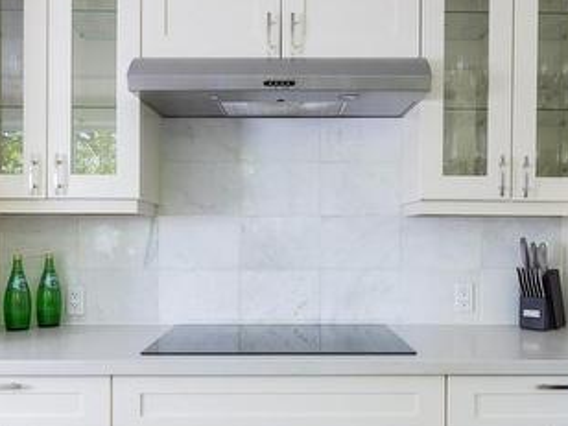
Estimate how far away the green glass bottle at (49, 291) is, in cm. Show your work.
Opposite edges: (49, 254), (49, 327)
True size: about 27.2 cm
Size in pixels = 327 - 254 = 73 px
Focal length: about 630 px
Distance = focal length * true size / size in pixels = 630 * 27.2 / 73 = 234.7 cm
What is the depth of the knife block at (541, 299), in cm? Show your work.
Opposite edges: (542, 269), (542, 330)
True size: about 22.3 cm
Size in pixels = 330 - 269 = 61 px
Distance = focal length * true size / size in pixels = 630 * 22.3 / 61 = 230.3 cm
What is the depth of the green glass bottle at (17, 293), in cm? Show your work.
Opposite edges: (18, 254), (18, 331)
True size: about 27.8 cm
Size in pixels = 331 - 254 = 77 px
Distance = focal length * true size / size in pixels = 630 * 27.8 / 77 = 227.5 cm
